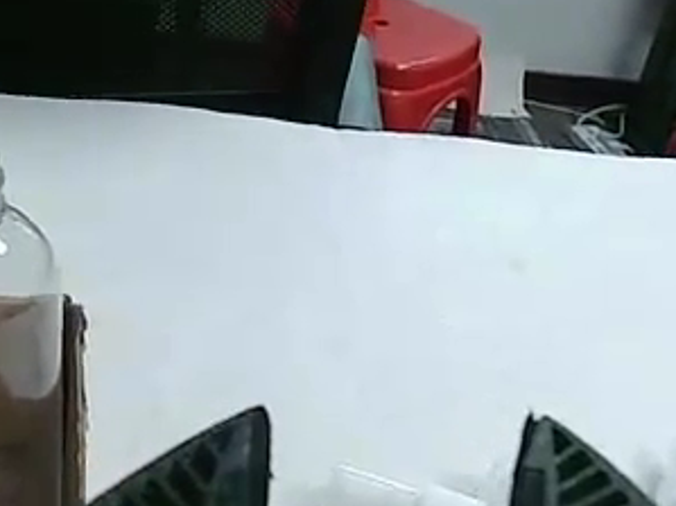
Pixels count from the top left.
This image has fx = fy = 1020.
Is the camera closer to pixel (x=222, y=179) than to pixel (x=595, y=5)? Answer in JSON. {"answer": true}
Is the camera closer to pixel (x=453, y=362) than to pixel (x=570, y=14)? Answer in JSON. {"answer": true}
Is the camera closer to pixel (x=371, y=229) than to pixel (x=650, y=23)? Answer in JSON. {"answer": true}
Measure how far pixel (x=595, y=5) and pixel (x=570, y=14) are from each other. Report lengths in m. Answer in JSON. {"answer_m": 0.05}
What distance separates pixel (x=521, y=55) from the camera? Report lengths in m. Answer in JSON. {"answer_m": 2.24}
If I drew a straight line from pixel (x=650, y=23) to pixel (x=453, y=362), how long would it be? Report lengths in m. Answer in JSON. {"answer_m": 1.98}
